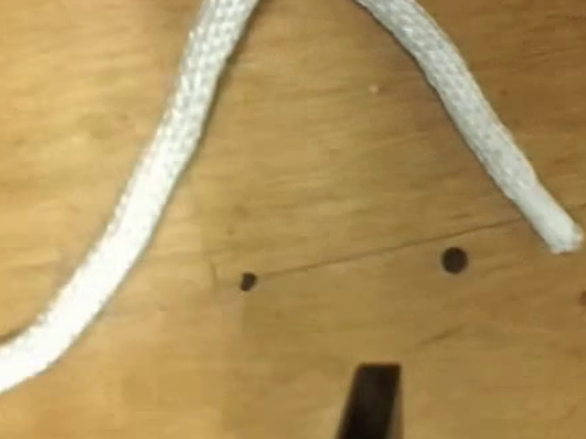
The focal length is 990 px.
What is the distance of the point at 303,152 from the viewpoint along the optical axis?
333 millimetres

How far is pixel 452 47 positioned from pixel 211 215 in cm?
9.6

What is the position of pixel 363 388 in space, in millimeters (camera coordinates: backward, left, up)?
(-147, -11, -25)

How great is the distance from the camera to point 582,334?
33.7cm

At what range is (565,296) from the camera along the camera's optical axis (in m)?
0.335

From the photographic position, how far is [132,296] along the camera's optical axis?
339 millimetres

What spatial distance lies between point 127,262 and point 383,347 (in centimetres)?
8.8

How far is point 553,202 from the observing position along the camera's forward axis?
0.326 metres

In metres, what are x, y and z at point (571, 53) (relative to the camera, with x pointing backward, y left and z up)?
(-0.327, -0.094, 0.057)

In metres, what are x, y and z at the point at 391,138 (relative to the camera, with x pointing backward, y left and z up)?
(-0.332, -0.033, 0.027)

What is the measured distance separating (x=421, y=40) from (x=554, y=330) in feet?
0.362

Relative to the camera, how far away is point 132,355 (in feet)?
1.118

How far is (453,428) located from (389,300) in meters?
0.052

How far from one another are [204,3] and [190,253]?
8.0 centimetres

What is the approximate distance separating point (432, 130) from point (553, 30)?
54 millimetres

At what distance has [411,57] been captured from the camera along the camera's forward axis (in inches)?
12.92

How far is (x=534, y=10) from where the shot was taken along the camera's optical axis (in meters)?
0.326

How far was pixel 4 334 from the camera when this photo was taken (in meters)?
0.341
